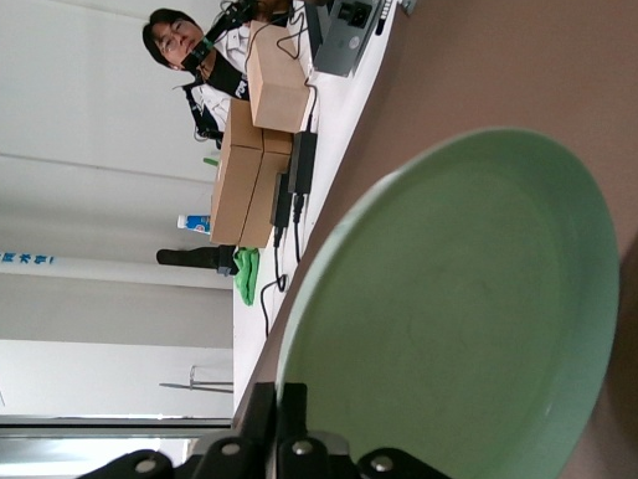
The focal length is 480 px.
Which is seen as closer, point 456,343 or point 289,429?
point 289,429

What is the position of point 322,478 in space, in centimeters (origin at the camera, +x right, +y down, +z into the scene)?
(0.1, 5.1, 10.2)

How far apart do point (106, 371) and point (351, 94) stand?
2721 mm

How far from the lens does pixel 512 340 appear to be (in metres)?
0.195

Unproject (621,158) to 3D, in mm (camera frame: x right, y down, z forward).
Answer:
(152, -41, 243)

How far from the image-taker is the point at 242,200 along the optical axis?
1009 millimetres

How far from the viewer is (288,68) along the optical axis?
931 mm

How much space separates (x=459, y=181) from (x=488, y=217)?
2.1 centimetres

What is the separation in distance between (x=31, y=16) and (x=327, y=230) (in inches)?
86.05

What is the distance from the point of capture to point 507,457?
0.654ft

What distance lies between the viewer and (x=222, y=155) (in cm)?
103.1

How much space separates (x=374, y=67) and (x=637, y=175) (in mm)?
412

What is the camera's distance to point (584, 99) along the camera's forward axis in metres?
0.270

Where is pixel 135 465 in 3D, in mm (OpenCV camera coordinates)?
(-42, 52, 109)

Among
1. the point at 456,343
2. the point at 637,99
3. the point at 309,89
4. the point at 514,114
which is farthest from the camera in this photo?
the point at 309,89

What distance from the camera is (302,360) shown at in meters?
0.155

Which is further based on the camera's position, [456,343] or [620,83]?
[620,83]

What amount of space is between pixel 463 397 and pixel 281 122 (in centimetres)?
79.5

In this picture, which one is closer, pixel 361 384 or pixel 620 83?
pixel 361 384

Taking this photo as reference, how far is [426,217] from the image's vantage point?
16.3 cm

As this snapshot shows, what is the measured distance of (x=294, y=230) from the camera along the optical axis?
847 millimetres

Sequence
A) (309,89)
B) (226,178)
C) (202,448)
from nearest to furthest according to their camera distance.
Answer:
(202,448) → (309,89) → (226,178)

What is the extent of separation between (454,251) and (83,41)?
252.6 centimetres
